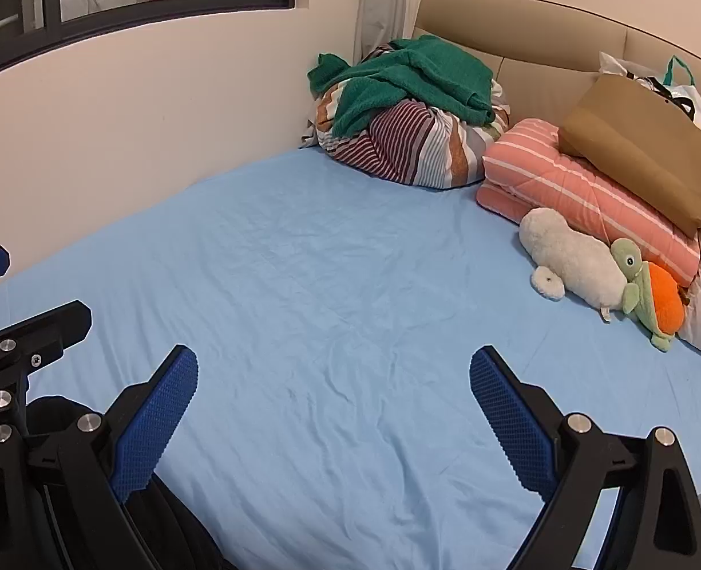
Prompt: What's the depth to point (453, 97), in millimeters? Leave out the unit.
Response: 855

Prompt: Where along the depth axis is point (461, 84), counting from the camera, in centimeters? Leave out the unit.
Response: 84.5

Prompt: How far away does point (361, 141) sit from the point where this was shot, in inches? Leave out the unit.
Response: 37.1

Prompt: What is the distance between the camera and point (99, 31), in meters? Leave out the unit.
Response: 0.537

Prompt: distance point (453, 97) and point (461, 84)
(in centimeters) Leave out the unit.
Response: 5.1

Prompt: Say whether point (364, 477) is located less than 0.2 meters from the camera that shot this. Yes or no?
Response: no

